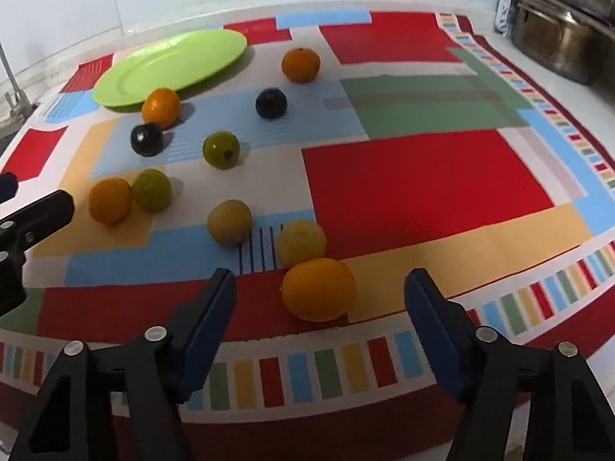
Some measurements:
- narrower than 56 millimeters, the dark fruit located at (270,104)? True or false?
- True.
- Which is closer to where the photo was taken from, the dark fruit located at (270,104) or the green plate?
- That's the dark fruit.
